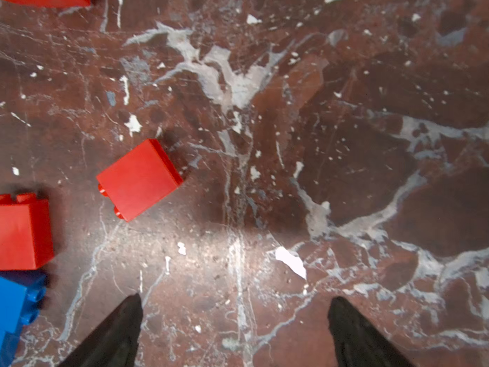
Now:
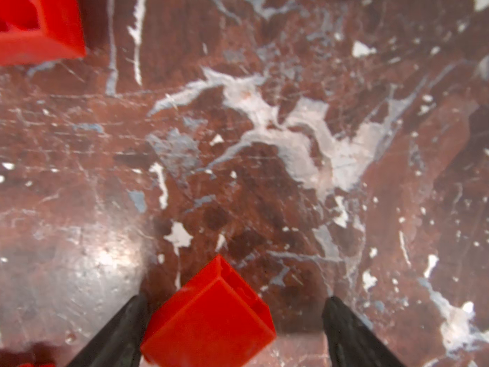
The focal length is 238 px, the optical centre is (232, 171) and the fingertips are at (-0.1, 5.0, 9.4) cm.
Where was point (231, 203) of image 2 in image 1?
[167, 107]
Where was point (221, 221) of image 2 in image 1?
[160, 118]
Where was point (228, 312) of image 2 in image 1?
[152, 163]
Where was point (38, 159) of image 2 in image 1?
[57, 65]
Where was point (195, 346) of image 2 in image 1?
[129, 184]
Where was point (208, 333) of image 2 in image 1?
[138, 176]
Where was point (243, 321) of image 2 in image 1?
[159, 171]
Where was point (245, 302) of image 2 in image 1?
[162, 160]
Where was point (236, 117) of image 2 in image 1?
[174, 53]
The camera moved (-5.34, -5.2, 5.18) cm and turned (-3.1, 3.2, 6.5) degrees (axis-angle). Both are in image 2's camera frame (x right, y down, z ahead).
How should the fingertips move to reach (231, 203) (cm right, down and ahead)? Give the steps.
Match in image 1: (167, 107)
Lens distortion: small
With the camera's turn undone = (167, 107) rotated by (3.1, -3.2, -6.5) degrees = (144, 101)
Parallax in y = 101 - 203 = -102 px
Pixels from centre = 101 - 171 = -70 px
Depth = (focal length * move down - pixels from centre * move ahead) / parallax = (238 * (-5.2) - (-70) * 5.18) / (-102) = (-1237.6 - (-362.6)) / (-102) = -875 / (-102) = 8.6 cm
Right of the camera = (x - centre x) * depth / focal length = (231 - 232) * 8.6 / 238 = 0.0 cm
Down from the camera = (y - centre y) * depth / focal length = (203 - 171) * 8.6 / 238 = 1.2 cm
Offset = (right, down, depth) - fingertips = (0.0, 1.2, 8.6) - (-0.1, 5.0, 9.4) = (0.1, -3.8, -0.8) cm
Would closing now pinch that exact spot? no
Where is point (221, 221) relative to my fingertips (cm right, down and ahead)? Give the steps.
Match in image 1: (160, 118)
Lens distortion: small
With the camera's turn undone = (160, 118) rotated by (3.1, -3.2, -6.5) degrees = (138, 113)
Parallax in y = 113 - 221 = -108 px
Pixels from centre = 113 - 171 = -58 px
Depth = (focal length * move down - pixels from centre * move ahead) / parallax = (238 * (-5.2) - (-58) * 5.18) / (-108) = (-1237.6 - (-300.44)) / (-108) = -937.16 / (-108) = 8.7 cm
Right of the camera = (x - centre x) * depth / focal length = (221 - 232) * 8.7 / 238 = -0.4 cm
Down from the camera = (y - centre y) * depth / focal length = (221 - 171) * 8.7 / 238 = 1.8 cm
Offset = (right, down, depth) - fingertips = (-0.4, 1.8, 8.7) - (-0.1, 5.0, 9.4) = (-0.3, -3.2, -0.7) cm
Would closing now pinch that exact spot? no
